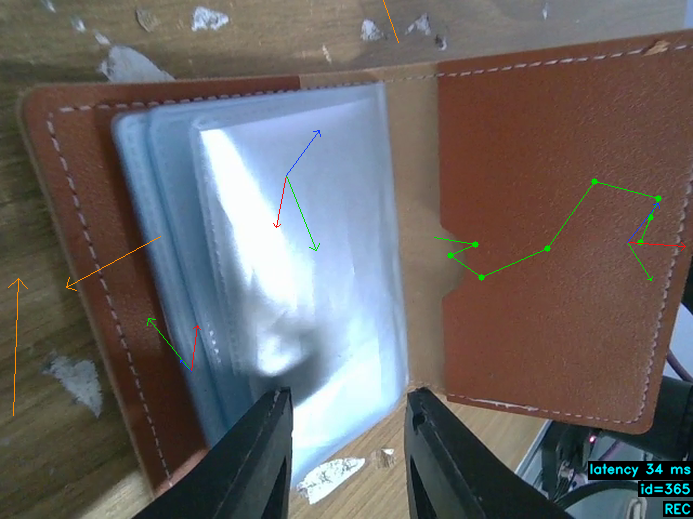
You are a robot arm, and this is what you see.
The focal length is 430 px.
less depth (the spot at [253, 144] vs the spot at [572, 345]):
The spot at [253, 144]
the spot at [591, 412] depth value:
12.2 cm
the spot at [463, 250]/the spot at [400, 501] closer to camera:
The spot at [463, 250]
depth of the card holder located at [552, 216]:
10.7 cm
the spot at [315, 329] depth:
10.2 cm
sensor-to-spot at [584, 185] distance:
10.1 cm
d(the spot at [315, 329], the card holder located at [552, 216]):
6.6 cm
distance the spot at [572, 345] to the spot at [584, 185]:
4.5 cm
